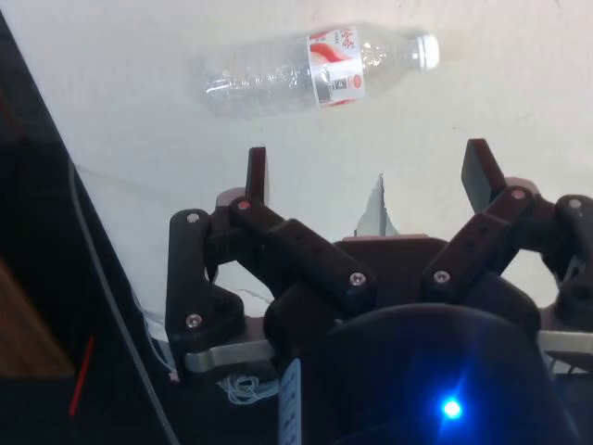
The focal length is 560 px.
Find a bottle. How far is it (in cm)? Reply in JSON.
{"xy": [343, 65], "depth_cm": 52.3}
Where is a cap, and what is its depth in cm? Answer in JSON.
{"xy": [427, 42], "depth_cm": 56.2}
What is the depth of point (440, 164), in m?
0.681
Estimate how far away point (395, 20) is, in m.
0.552
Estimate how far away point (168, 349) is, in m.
1.002
